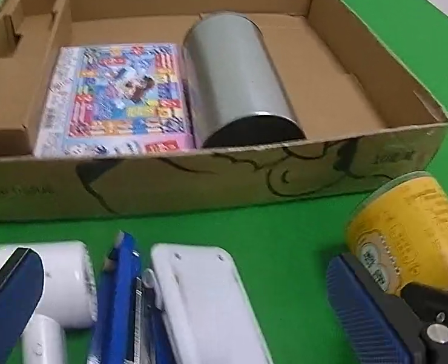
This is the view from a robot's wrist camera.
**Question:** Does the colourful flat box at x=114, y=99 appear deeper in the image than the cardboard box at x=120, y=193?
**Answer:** yep

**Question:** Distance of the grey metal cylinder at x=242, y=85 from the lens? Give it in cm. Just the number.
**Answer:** 26.8

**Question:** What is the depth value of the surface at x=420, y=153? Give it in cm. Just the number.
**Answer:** 29.2

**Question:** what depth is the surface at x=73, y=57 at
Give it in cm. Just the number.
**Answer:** 32.2

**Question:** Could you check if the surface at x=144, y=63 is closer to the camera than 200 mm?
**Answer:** nope

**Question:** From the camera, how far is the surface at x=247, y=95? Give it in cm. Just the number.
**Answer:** 26.3

